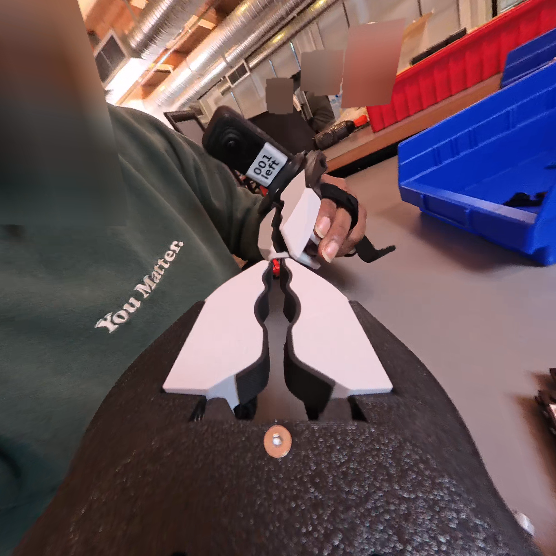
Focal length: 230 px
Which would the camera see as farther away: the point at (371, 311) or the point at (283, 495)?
the point at (371, 311)
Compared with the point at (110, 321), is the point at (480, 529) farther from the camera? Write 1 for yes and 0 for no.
0
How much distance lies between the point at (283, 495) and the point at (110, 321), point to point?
around 217 millimeters
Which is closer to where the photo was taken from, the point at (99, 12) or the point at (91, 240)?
the point at (91, 240)
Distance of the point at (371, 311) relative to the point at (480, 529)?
around 216 millimeters
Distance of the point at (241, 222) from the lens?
around 425 millimeters
